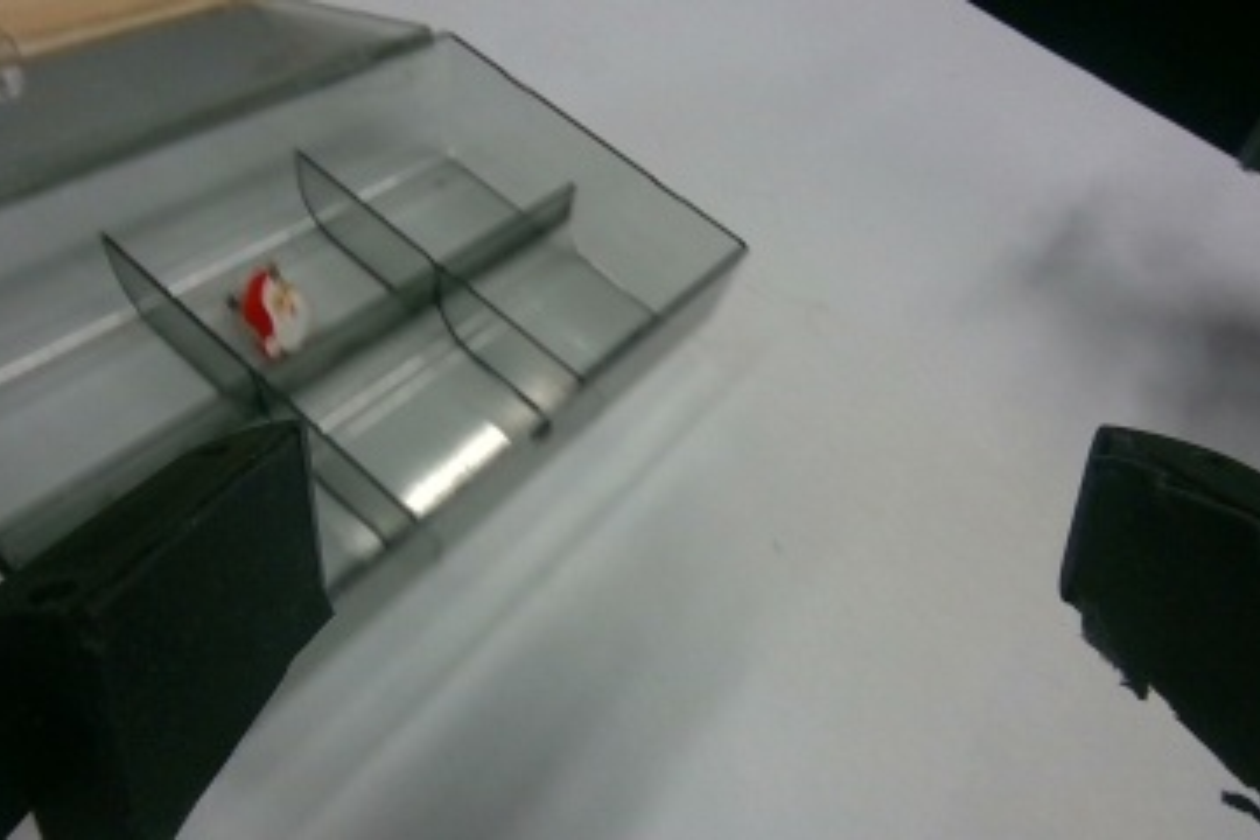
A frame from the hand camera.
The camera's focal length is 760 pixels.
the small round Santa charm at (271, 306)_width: 1.7cm
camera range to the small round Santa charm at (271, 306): 19.7cm
